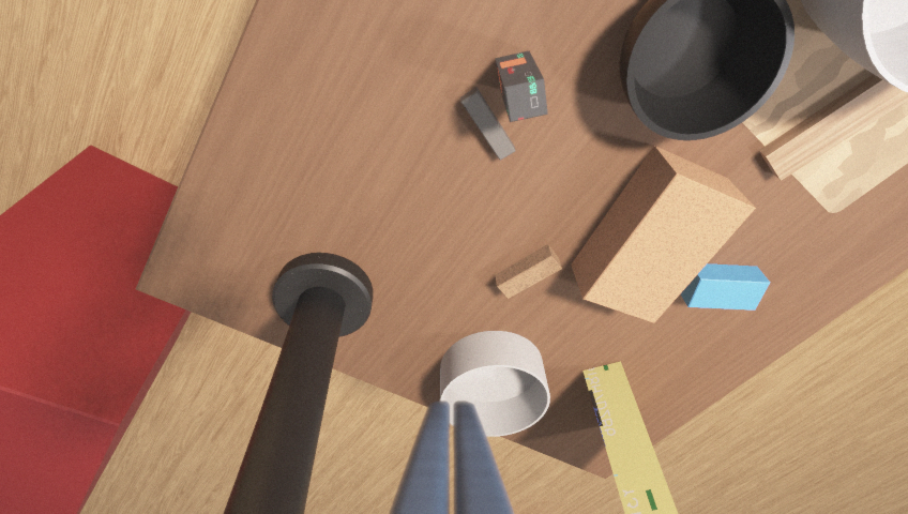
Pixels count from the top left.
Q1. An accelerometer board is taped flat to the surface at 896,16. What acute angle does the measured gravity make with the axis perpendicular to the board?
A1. approximately 0 deg

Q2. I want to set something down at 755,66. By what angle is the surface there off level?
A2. approximately 78 deg

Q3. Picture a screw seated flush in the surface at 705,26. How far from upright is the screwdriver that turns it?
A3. approximately 0 deg

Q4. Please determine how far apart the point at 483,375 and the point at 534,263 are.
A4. approximately 16.4 cm

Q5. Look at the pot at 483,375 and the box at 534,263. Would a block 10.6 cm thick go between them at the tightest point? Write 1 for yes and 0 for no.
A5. 0

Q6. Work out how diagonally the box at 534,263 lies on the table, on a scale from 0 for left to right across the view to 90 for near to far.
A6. approximately 36 deg

